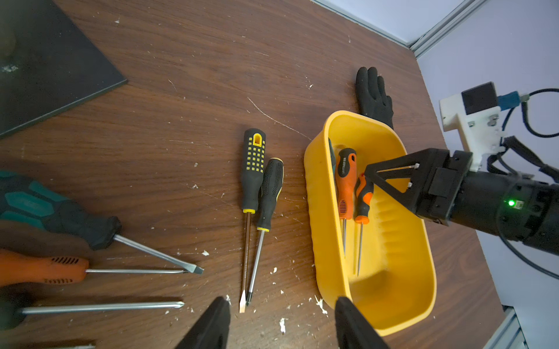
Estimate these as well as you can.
> What sign is the black glove's horizontal offset from centre if rightward counts as positive, negative or positive?
positive
> Sliding the black glove straight sideways out of the frame, which way is the longer trip, right or left?
left
